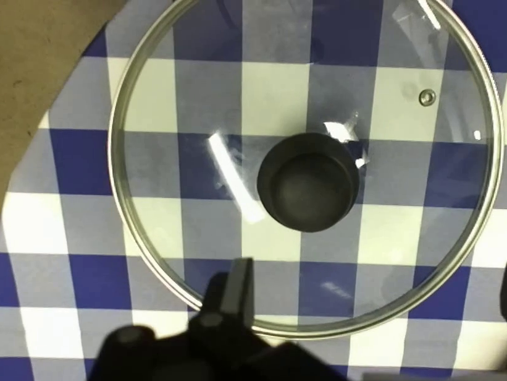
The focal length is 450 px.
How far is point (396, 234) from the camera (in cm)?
30.8
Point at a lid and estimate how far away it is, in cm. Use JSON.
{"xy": [307, 146], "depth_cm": 24.3}
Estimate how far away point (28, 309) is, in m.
0.33
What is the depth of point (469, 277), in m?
0.32
